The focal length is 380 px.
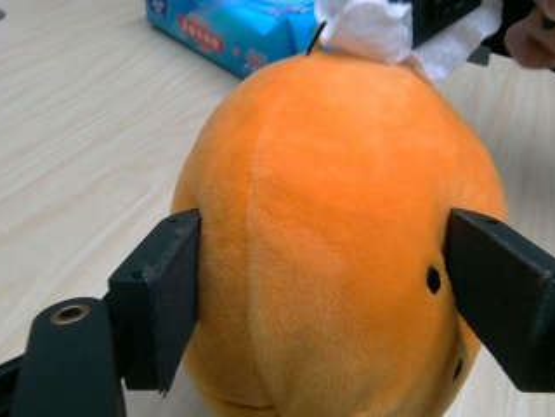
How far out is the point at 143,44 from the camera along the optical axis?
13.55 inches

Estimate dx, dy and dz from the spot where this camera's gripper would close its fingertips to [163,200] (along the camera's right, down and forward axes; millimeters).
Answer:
(-78, -12, 102)

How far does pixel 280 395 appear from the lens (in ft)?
0.25

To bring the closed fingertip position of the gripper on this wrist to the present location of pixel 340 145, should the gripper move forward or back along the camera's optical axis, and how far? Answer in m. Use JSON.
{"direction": "back", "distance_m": 0.029}

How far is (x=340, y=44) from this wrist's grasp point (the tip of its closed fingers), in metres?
0.06

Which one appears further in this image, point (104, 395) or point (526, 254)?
point (526, 254)

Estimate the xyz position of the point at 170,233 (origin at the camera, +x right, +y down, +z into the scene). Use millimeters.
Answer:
(-22, 5, 80)

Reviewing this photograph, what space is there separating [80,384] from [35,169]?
0.713 feet

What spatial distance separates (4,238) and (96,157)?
0.227ft

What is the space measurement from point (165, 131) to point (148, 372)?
21.3cm

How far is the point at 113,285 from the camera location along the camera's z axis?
0.213 feet

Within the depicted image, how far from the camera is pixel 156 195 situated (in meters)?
0.22

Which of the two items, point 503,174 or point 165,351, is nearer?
point 165,351

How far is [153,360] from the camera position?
0.07 meters

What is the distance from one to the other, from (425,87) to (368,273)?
0.230 feet

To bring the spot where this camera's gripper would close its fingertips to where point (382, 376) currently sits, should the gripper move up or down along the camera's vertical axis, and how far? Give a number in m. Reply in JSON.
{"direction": "down", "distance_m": 0.026}

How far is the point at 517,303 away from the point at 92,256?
18.0cm

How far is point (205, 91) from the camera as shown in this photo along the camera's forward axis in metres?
0.30

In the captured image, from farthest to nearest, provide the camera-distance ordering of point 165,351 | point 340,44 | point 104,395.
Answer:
point 340,44, point 165,351, point 104,395

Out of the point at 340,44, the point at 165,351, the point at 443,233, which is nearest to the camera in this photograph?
the point at 165,351

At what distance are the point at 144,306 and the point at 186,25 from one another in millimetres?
311

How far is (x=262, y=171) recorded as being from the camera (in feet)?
0.27

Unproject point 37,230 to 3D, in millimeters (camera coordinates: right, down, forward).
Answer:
(-122, 11, 196)

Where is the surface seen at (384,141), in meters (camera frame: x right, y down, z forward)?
(0.025, -0.016, 0.087)

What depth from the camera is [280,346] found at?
0.07 metres

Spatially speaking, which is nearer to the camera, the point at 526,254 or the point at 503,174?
the point at 526,254

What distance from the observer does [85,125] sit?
0.26 m
